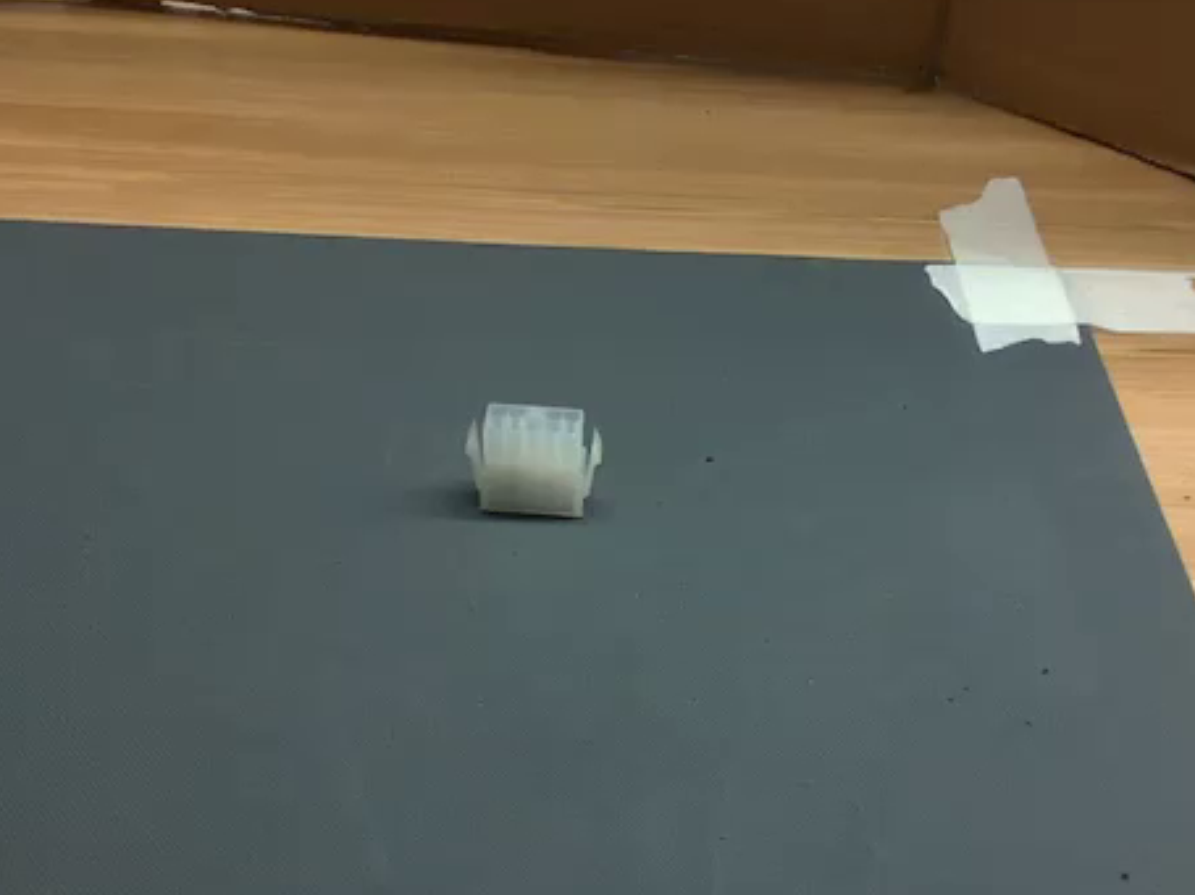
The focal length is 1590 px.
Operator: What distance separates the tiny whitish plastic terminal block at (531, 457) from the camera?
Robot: 36.5 cm
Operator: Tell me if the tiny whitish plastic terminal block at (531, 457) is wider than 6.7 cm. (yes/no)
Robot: no
